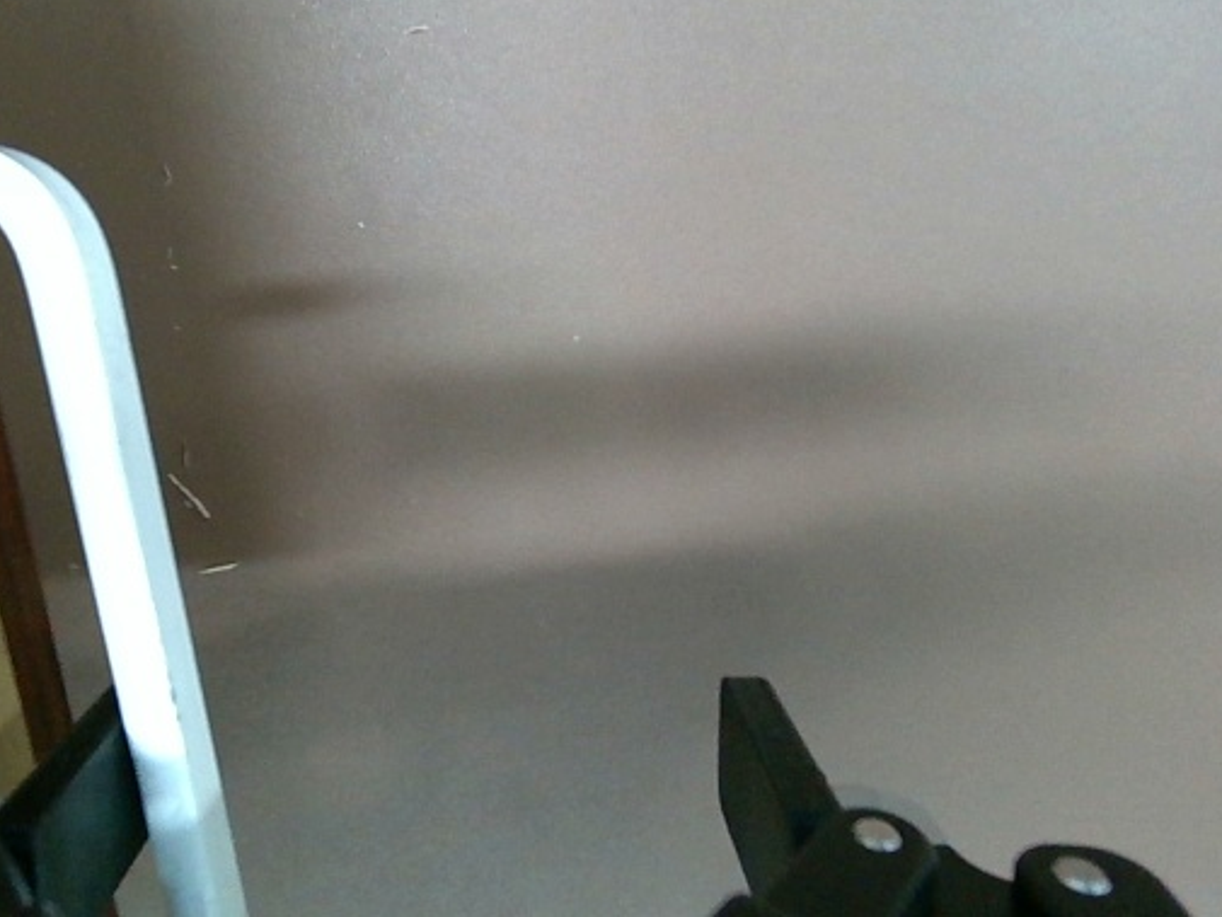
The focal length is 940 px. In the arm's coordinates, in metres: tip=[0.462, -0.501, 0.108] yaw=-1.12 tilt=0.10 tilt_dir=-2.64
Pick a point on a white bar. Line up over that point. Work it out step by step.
White bar: pixel (42, 214)
Where the gripper would land: (466, 483)
Error right in the image ≈ -0.049 m
Error up in the image ≈ 0.087 m
Image right, in the arm's axes = (cos(yaw), sin(yaw)) = (cos(-1.12), sin(-1.12)) = (0.436, -0.900)
Image up, in the arm's axes = (-sin(yaw), cos(yaw)) = (0.900, 0.436)
Move = error right × image right + error up × image up = -0.049 × (0.436, -0.900) + 0.087 × (0.900, 0.436) = (0.057, 0.082) m
New position = tip + move = (0.462, -0.501) + (0.057, 0.082) = (0.519, -0.419) m
Distance to move = √(0.057² + 0.082²) = 0.100 m
Already lined up (within 0.02 m)? 0.100 ≥ 0.02, so no
